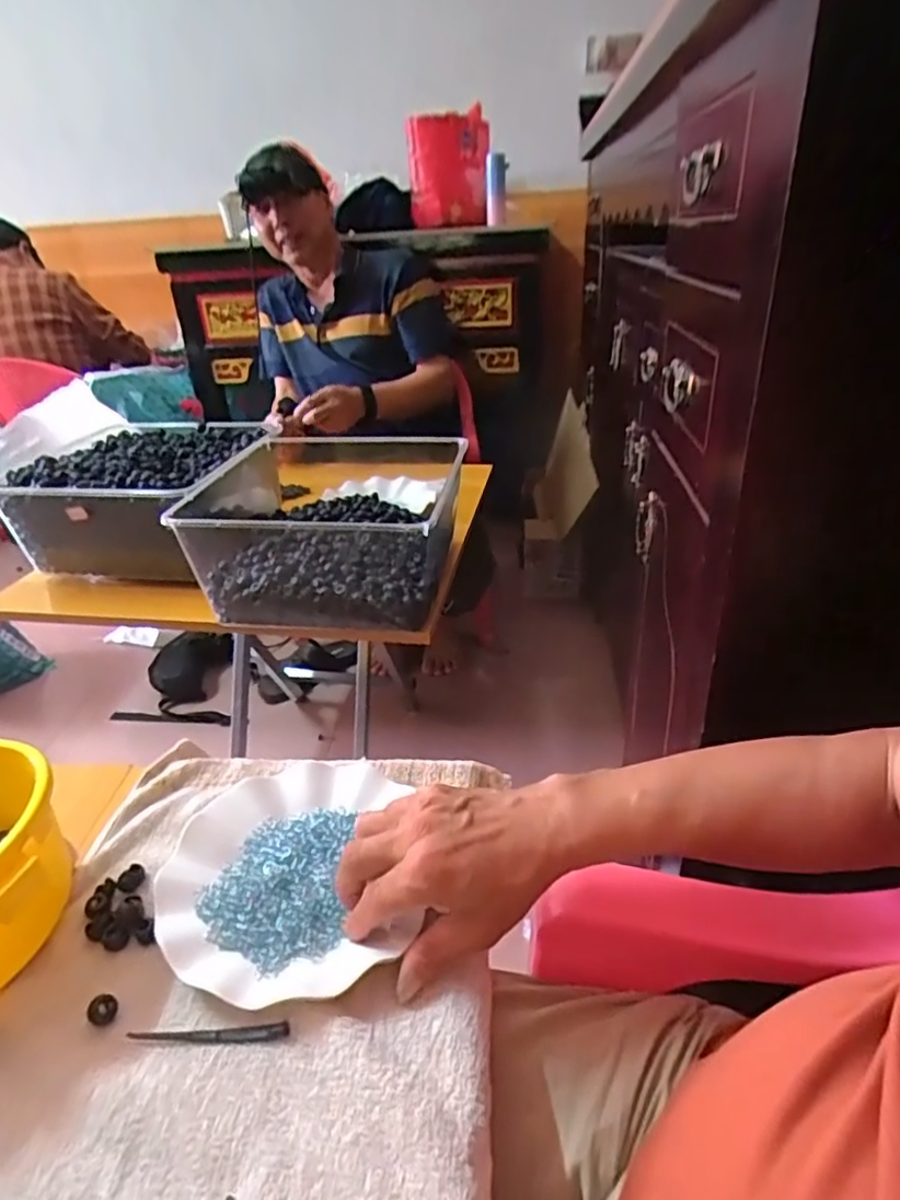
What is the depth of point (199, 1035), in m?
0.370
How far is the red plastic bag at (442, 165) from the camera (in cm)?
146.4
